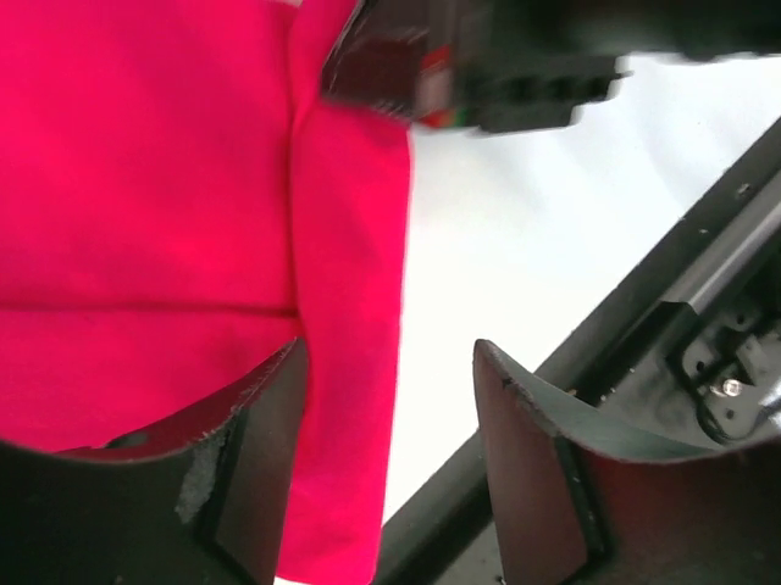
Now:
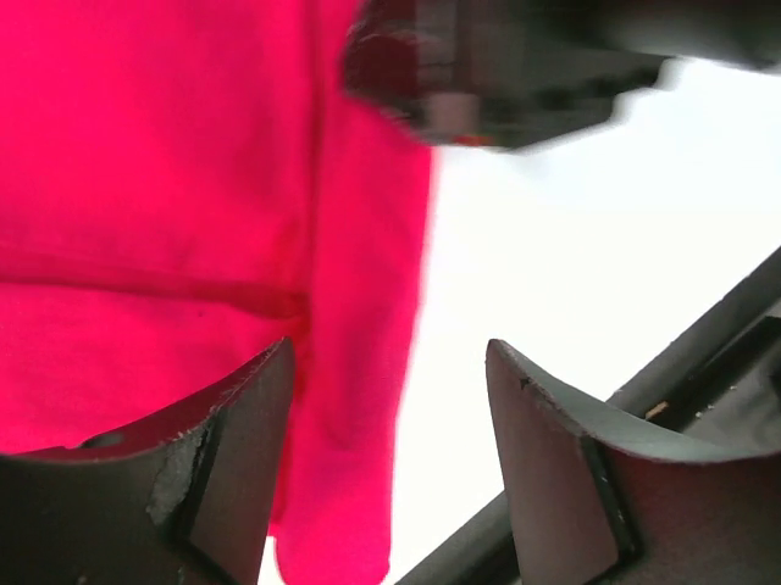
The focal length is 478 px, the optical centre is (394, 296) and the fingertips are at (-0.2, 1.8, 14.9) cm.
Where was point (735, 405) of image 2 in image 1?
[635, 387]
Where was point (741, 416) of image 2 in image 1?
[642, 397]
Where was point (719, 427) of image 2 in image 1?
[623, 409]
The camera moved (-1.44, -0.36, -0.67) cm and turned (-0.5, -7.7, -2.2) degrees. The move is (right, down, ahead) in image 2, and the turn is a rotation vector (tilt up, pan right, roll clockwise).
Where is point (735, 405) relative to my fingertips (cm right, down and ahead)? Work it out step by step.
Match in image 1: (635, 387)
Lens distortion: small, but the shift is too small to rely on once the turn is undone
Depth ≈ 25.5 cm
Right of the camera ≈ 18.4 cm
Down from the camera ≈ 5.9 cm
Offset = (right, down, depth) - fingertips = (18.4, 5.9, 25.5) - (-0.2, 1.8, 14.9) = (18.6, 4.1, 10.6) cm
Between the fingers? no
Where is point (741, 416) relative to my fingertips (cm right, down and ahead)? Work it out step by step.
Match in image 1: (642, 397)
Lens distortion: small, but the shift is too small to rely on once the turn is undone
Depth ≈ 25.7 cm
Right of the camera ≈ 18.9 cm
Down from the camera ≈ 6.5 cm
Offset = (right, down, depth) - fingertips = (18.9, 6.5, 25.7) - (-0.2, 1.8, 14.9) = (19.1, 4.7, 10.8) cm
Between the fingers? no
